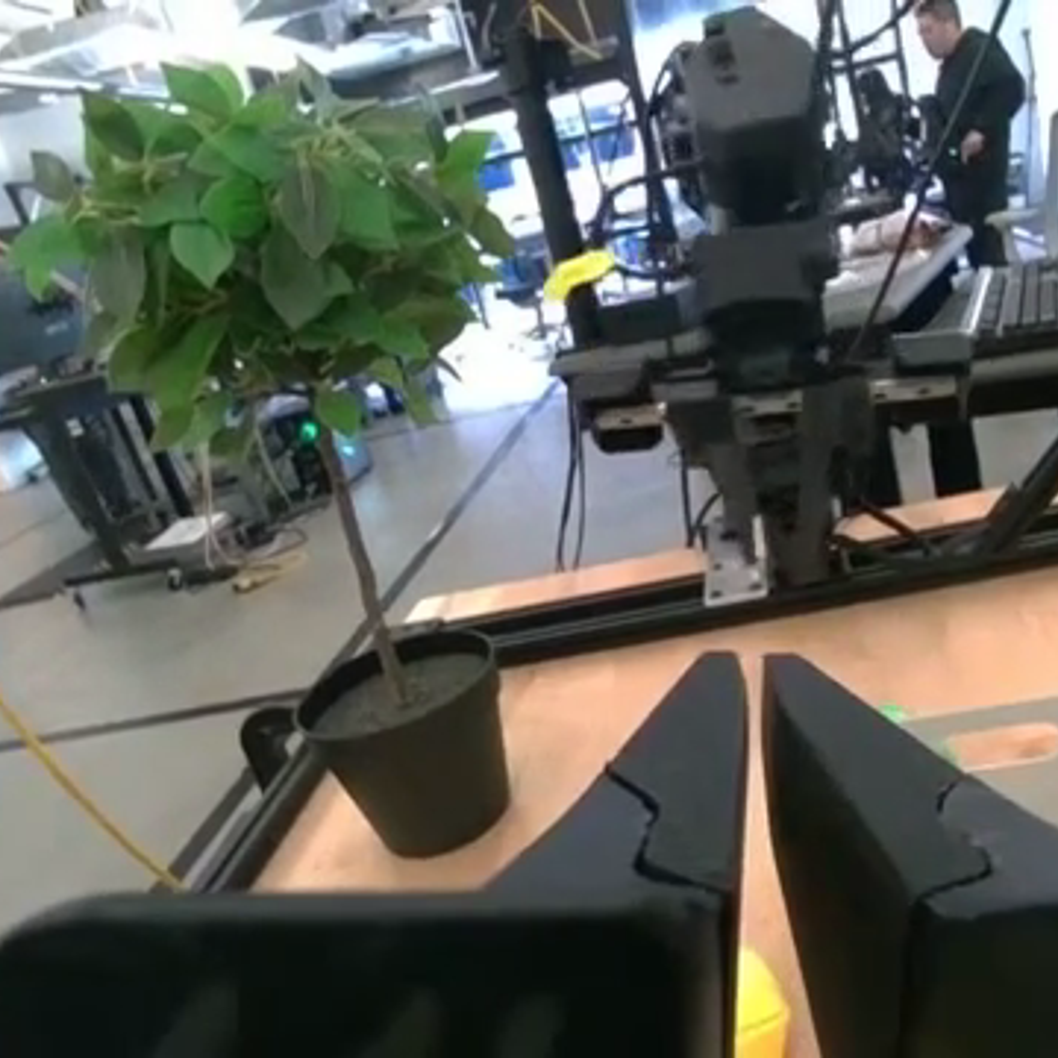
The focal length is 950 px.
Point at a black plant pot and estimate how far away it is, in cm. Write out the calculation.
Position in the image: (415, 762)
Opposite edges: (339, 777), (498, 717)
Size in the image = sqrt((498 - 339)^2 + (777 - 717)^2) = 170 px
Physical size ≈ 9.2 cm
Distance from the camera = focal length * physical size / size in the image = 950 * 9.2 / 170 = 51.4 cm
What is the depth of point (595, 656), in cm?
75.0
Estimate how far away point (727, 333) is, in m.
0.446
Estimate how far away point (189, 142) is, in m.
0.390
